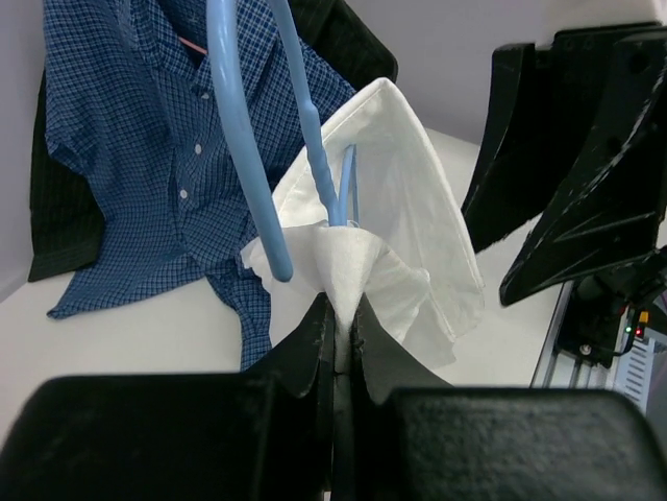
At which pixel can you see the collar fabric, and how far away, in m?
[349,256], 0.118 m

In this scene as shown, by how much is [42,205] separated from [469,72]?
0.763 m

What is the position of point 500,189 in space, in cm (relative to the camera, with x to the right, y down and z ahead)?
(9.1, -3.4, 22.7)

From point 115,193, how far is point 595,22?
2.208 ft

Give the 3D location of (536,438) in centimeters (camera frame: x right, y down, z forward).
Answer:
(1.5, 1.4, 3.1)

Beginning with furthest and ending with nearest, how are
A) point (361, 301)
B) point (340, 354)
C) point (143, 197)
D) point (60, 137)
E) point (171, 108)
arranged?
point (143, 197), point (60, 137), point (171, 108), point (361, 301), point (340, 354)

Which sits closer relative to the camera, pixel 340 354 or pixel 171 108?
pixel 340 354

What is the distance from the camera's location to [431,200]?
203mm

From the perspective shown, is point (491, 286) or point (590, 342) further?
point (491, 286)

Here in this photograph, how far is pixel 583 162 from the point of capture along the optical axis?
17.8 centimetres

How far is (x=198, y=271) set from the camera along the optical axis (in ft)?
1.997

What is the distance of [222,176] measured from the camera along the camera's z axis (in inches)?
21.31

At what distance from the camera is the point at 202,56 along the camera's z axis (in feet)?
1.435

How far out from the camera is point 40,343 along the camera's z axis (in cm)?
55.6

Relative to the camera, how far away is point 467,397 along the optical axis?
0.033 meters

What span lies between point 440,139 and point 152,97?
53.2 cm

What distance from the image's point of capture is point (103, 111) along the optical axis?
551mm

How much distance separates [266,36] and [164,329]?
16.10 inches
